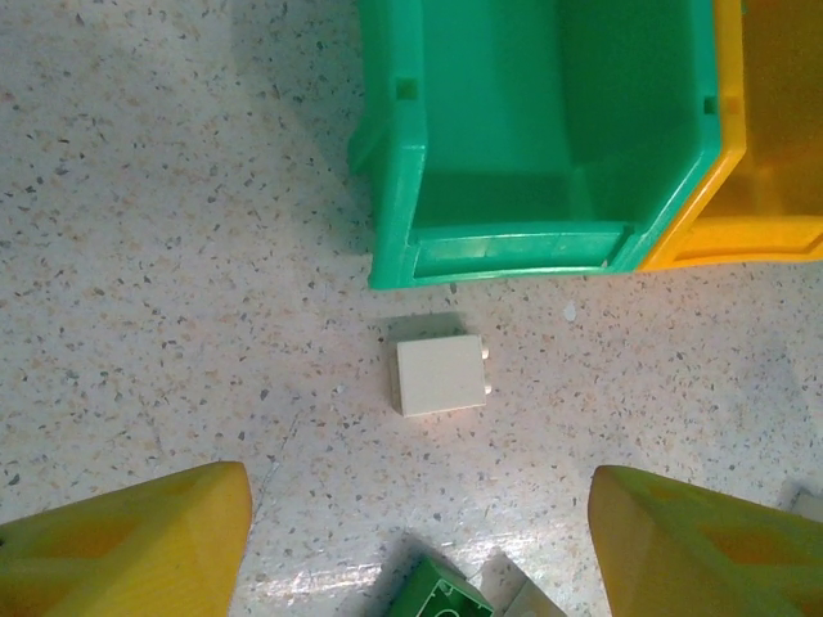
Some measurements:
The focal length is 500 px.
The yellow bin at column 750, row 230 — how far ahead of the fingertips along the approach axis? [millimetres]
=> 152 mm.
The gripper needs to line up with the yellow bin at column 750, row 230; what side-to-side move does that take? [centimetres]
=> 15.0 cm right.
